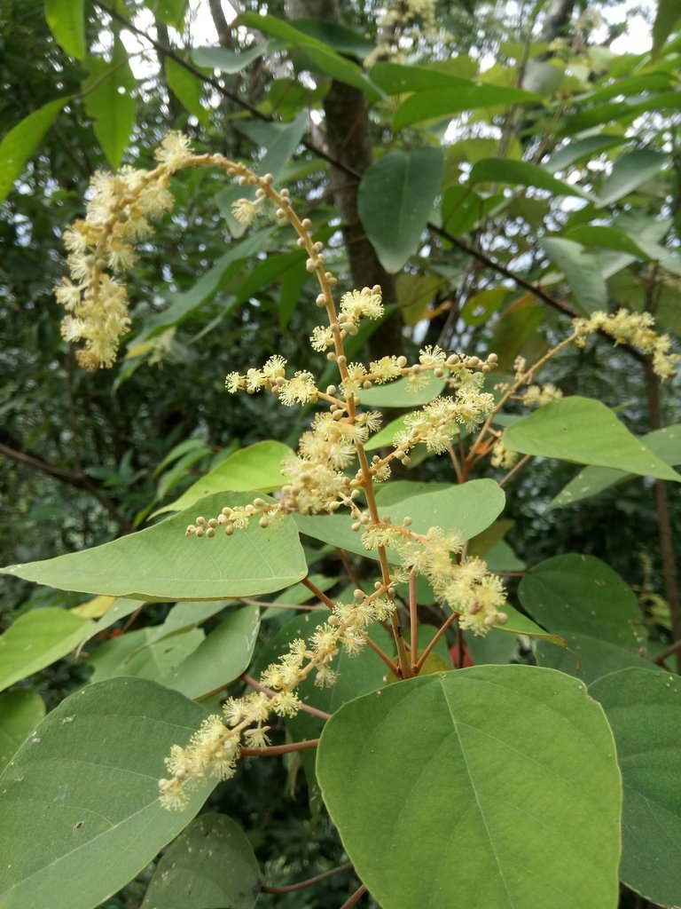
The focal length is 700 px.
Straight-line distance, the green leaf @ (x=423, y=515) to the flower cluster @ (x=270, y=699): 8.5 cm.
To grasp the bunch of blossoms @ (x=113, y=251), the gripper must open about 2.7 cm.
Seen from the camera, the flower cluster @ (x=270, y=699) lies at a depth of 20.7 cm.
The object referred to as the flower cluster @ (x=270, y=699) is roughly 9.1 cm long.
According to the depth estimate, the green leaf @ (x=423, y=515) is 25.2 cm from the camera.
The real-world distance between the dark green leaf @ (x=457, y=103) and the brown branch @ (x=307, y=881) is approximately 42.4 cm.
